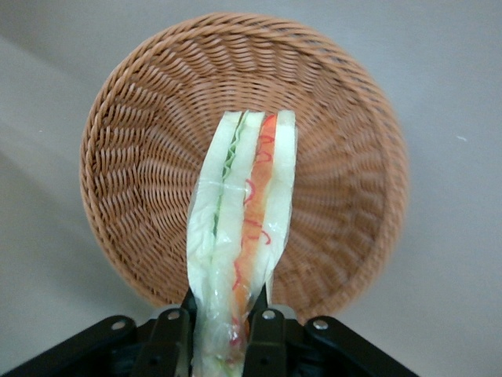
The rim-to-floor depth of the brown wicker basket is 4 centimetres.
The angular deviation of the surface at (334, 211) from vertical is 79 degrees.
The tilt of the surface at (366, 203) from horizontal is 59 degrees.
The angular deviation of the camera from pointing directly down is 16 degrees.
